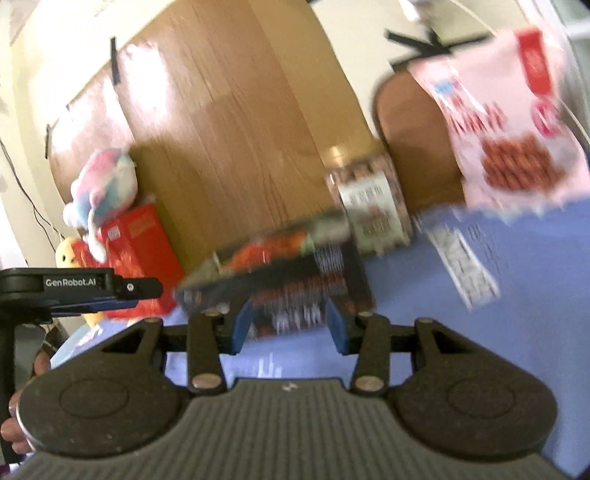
Say how far the surface at (502, 115) is from the surface at (491, 86).
Answer:
It comes to 3.8 cm.
Say how far the surface at (143, 222) is from the surface at (365, 215).
Answer:
It comes to 38.2 cm.
Say how far the surface at (312, 454) is from the surface at (77, 137).
Answer:
It comes to 74.6 cm.
At what distance from the camera does the surface at (502, 115) appear?
Answer:
Somewhere near 23.2 cm.
From where this photo was taken, how far away is the surface at (426, 152)?
Answer:
Approximately 37.1 cm.
Tell me the distance between the camera and the surface at (77, 137).
Answer:
Somewhere near 49.2 cm.
Does the gap between the lens and the surface at (491, 86) exceed 10 cm? Yes or no?
Answer:
yes
Depth reading at the surface at (365, 215)?
Answer:
That's 34.2 cm.
